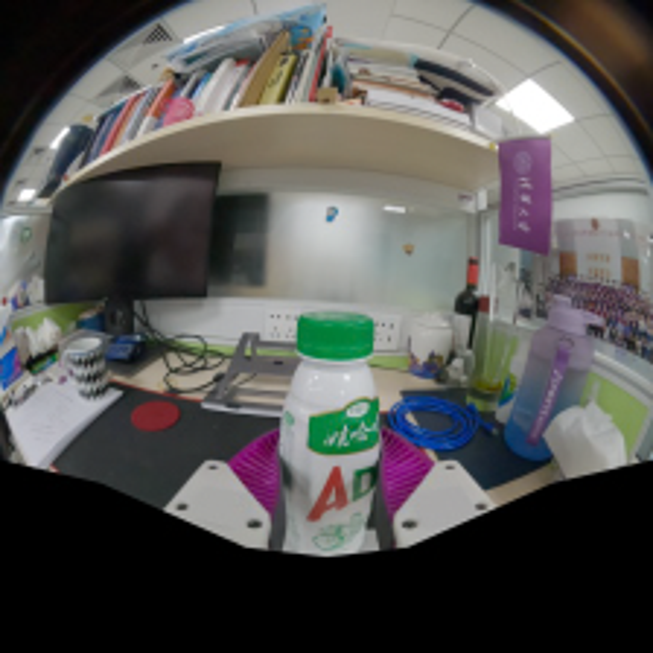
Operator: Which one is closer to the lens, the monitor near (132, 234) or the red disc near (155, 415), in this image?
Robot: The red disc
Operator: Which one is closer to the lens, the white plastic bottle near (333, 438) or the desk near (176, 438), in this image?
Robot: The white plastic bottle
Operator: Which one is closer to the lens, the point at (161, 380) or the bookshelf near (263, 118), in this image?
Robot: The bookshelf near (263, 118)
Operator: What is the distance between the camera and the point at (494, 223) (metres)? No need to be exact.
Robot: 0.48 metres
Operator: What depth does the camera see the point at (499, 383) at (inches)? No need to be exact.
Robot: 14 inches
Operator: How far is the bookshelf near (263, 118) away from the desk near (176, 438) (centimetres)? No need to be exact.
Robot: 49 centimetres
